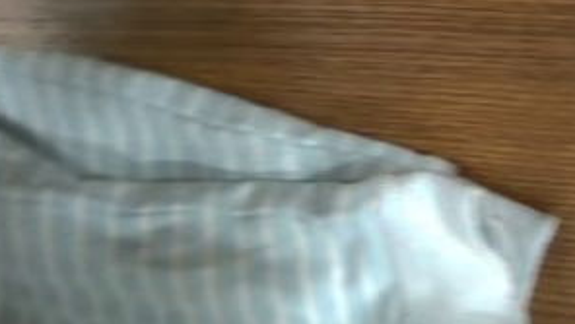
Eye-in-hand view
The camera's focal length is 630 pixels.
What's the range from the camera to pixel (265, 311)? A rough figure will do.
Approx. 20 centimeters.
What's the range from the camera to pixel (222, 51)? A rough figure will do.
Approx. 20 centimeters.
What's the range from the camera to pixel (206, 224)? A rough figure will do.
Approx. 21 centimeters.
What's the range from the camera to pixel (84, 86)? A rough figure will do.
Approx. 22 centimeters.
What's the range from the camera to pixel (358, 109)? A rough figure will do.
Approx. 19 centimeters.
